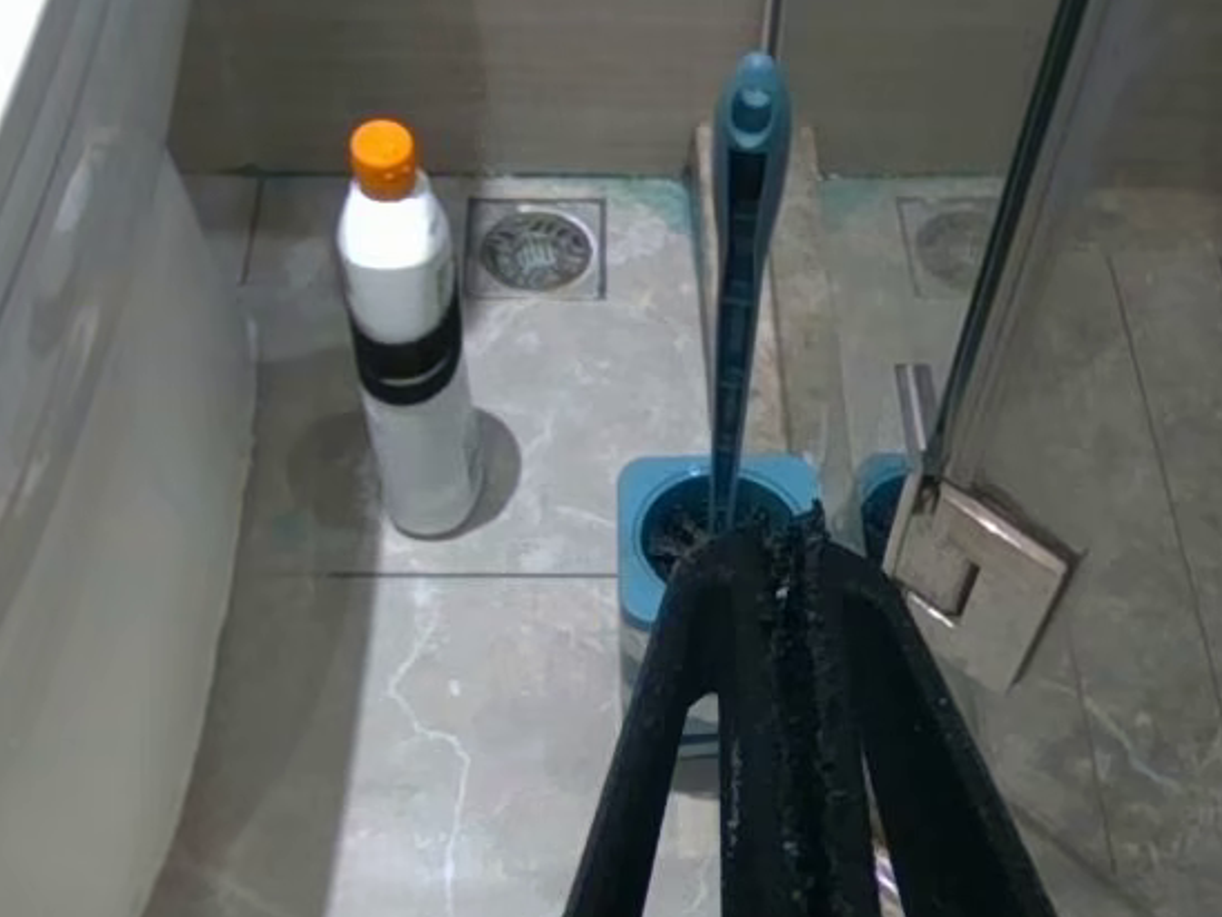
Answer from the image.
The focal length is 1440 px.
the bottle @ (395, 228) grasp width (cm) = 5.3
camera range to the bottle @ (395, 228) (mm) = 665
